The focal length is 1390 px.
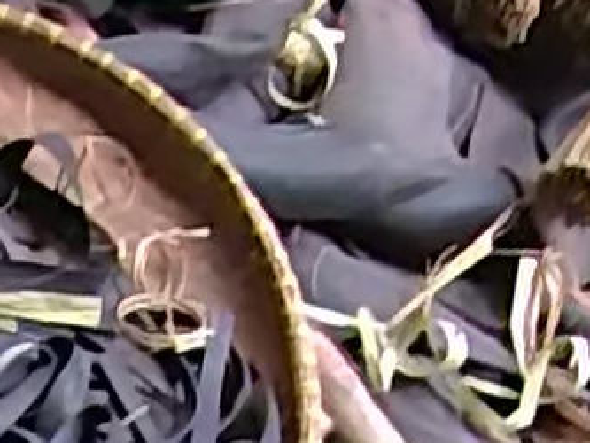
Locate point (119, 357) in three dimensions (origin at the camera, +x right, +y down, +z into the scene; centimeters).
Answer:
(-9.6, 7.5, 76.5)

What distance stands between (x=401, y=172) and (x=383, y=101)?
0.176ft

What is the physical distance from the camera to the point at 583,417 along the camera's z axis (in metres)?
0.933

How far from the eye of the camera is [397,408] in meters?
0.875

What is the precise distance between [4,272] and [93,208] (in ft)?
0.409

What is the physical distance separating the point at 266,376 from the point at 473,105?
0.369 meters

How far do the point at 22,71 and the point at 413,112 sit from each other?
0.901 feet

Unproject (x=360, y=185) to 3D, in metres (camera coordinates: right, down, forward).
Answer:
(0.041, -0.024, 0.939)

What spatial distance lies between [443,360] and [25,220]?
0.900 ft

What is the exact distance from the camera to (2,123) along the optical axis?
2.910 ft

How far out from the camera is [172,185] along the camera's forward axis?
0.875 m

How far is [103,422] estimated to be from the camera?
71.2 centimetres

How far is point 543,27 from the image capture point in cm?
112.8

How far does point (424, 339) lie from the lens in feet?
3.027

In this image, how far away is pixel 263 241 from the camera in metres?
0.848

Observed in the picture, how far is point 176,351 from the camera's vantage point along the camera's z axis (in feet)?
2.549

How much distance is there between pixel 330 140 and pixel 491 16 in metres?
0.244

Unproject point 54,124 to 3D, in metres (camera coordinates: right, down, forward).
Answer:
(-0.153, -0.063, 0.886)
